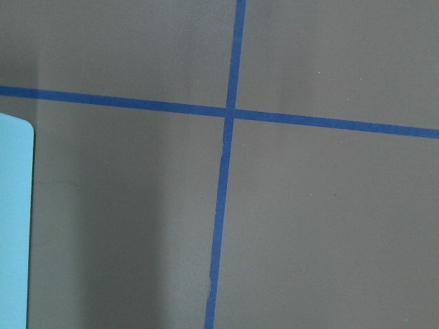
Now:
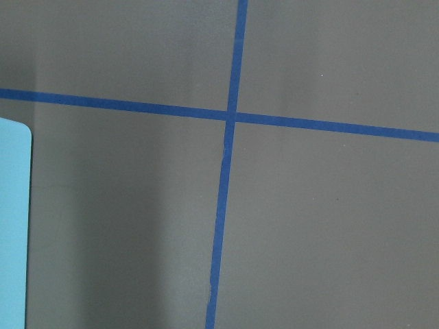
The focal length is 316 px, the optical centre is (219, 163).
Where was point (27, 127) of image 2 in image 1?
[30, 124]
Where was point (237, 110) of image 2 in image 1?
[236, 107]
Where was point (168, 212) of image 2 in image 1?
[168, 208]
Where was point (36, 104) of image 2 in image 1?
[38, 101]
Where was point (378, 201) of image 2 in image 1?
[376, 196]
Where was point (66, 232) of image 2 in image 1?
[68, 227]
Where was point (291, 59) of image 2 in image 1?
[289, 57]
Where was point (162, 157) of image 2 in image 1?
[162, 154]
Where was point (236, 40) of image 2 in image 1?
[235, 38]
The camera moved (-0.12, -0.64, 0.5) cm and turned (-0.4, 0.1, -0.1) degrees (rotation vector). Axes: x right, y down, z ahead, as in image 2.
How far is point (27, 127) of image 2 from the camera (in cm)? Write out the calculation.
Match in image 1: (30, 124)
Lens distortion: small
Corrected for the turn = (30, 124) rotated by (0.4, -0.1, 0.1) degrees = (29, 121)
Shift in y = 121 - 127 = -6 px, too small to triangulate
Depth ≈ 32.3 cm
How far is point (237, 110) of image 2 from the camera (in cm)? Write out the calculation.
Match in image 1: (236, 107)
Lens distortion: small
Corrected for the turn = (236, 107) rotated by (0.4, -0.1, 0.1) degrees = (236, 105)
Shift in y = 105 - 110 = -5 px, too small to triangulate
Depth ≈ 34.2 cm
